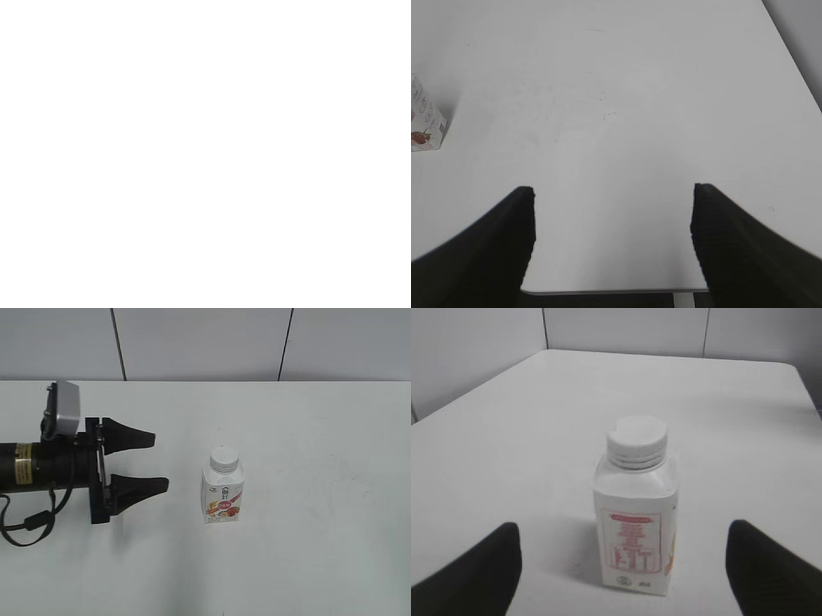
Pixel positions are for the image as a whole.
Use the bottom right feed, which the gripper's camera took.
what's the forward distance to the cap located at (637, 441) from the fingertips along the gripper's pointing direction About 5.7 centimeters.
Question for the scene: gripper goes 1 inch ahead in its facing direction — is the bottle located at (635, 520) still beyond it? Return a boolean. True
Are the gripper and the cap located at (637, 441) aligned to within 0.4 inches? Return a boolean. False
